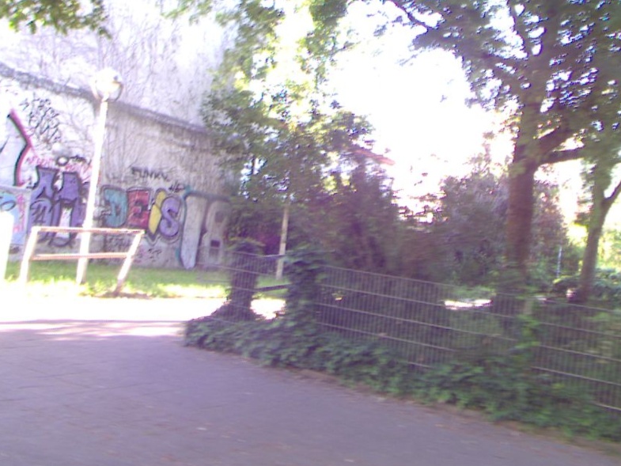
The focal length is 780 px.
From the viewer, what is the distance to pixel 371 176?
809 cm

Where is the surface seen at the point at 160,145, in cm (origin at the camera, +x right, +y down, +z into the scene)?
(-406, -226, 2095)

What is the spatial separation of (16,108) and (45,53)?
1.49 m

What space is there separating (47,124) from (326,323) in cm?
1142

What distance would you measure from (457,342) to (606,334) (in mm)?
1656

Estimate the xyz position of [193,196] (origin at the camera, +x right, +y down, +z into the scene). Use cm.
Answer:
(-336, -101, 2232)

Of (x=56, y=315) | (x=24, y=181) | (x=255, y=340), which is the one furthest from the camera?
(x=24, y=181)

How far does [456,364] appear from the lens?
759 cm

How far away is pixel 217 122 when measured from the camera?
75.6 ft

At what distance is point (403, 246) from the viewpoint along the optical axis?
8.60 m

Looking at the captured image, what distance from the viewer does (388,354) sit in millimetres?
8007

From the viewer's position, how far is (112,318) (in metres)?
11.0

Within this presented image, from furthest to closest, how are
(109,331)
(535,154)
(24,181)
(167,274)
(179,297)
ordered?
1. (167,274)
2. (24,181)
3. (179,297)
4. (535,154)
5. (109,331)

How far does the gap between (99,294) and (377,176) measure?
20.5ft

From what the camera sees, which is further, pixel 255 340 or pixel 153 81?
pixel 153 81

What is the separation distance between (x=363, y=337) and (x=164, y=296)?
6.21 metres

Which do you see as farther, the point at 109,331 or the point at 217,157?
the point at 217,157

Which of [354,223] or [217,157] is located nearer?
[354,223]

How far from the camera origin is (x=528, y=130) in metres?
12.0

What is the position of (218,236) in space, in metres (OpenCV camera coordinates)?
(-2.77, 0.07, 23.41)

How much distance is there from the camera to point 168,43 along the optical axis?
21.0m

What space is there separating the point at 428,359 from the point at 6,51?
12743 millimetres

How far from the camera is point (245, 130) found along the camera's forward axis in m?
21.7
